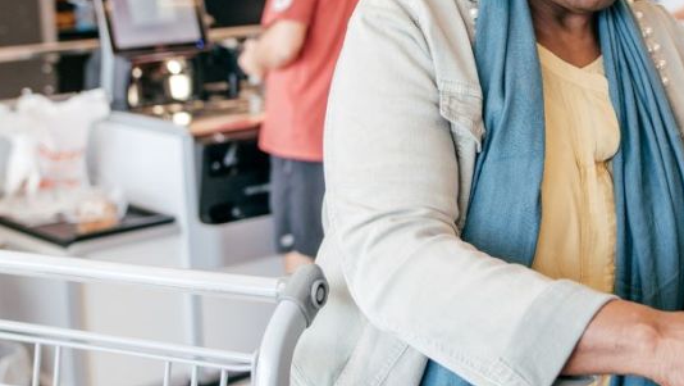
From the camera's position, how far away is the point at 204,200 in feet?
12.7

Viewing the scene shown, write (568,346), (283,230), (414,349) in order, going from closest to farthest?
(568,346), (414,349), (283,230)

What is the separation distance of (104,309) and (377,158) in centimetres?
282

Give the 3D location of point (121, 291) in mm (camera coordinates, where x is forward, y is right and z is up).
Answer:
(3839, -712, -319)

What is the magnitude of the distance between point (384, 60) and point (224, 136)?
272 cm

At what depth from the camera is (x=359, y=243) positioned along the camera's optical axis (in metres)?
1.13

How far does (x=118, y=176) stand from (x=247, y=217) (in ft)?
1.66

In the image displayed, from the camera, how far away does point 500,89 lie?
120 centimetres

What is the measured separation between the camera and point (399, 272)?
3.57 ft

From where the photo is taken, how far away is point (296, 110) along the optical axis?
3.66 meters

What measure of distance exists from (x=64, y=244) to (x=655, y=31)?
2579 millimetres

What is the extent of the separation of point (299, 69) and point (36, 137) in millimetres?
910

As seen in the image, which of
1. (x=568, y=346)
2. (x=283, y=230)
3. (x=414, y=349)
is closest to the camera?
(x=568, y=346)

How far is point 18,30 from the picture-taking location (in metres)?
4.67

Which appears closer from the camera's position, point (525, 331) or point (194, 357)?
point (525, 331)

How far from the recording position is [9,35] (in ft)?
15.3

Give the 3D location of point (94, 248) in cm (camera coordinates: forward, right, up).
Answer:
(371, -77, -17)

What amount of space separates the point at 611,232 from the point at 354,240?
12.8 inches

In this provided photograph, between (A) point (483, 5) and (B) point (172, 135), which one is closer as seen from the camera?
(A) point (483, 5)

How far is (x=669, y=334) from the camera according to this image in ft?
3.09

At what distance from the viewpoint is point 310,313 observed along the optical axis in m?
1.18

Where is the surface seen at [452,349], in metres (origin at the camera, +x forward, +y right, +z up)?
(1.06, 0.10, -0.14)

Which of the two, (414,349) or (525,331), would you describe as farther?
(414,349)
